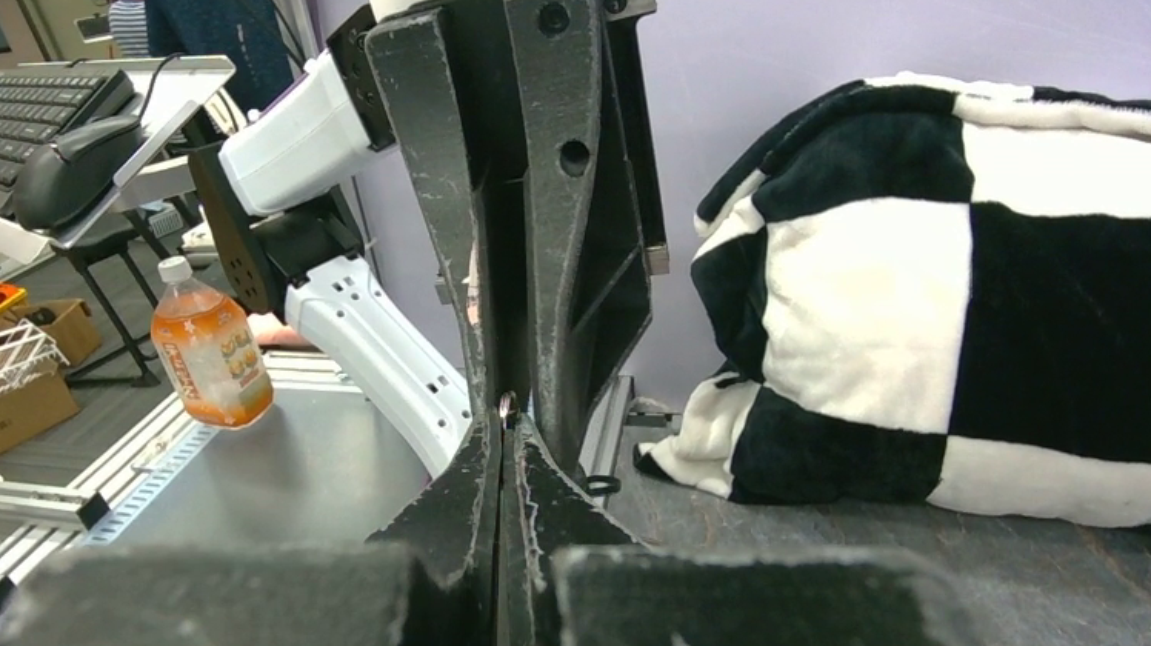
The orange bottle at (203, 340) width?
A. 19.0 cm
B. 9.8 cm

B.

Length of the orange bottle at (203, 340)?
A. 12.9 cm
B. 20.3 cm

B.

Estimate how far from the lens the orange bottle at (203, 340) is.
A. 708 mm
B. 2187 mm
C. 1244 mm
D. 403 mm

A.

